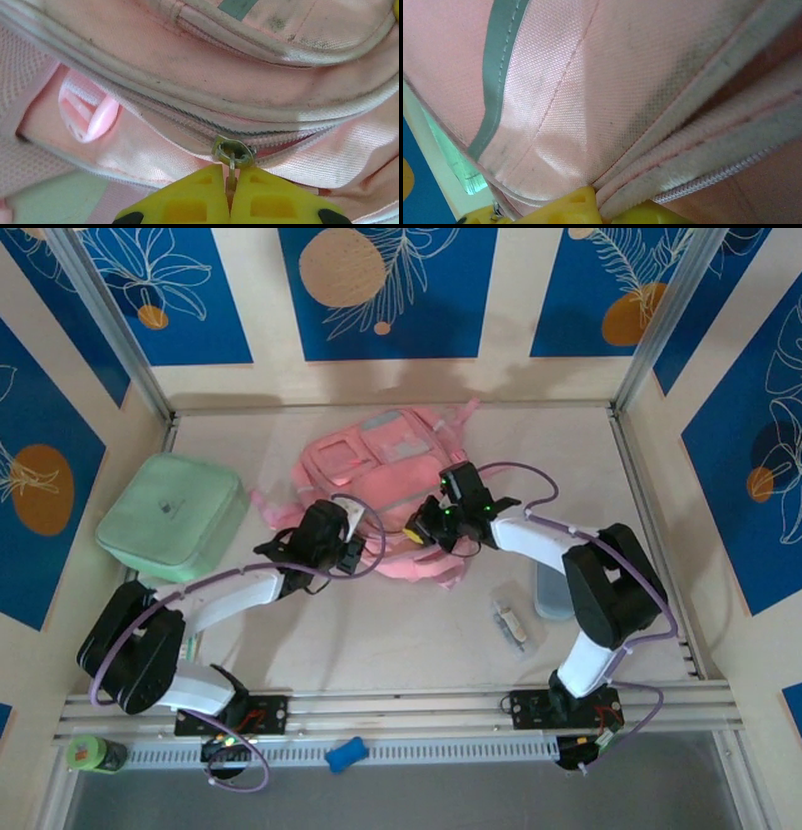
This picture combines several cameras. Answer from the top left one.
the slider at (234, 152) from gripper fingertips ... 0.012 m.
